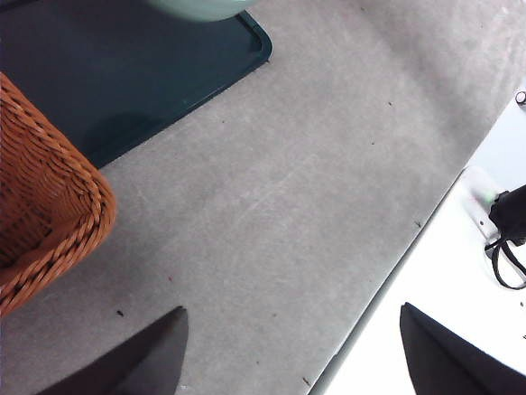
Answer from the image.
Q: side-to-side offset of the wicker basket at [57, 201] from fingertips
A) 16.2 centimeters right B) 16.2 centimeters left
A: B) 16.2 centimeters left
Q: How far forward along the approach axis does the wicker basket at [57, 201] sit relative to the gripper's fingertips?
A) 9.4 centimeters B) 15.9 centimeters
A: B) 15.9 centimeters
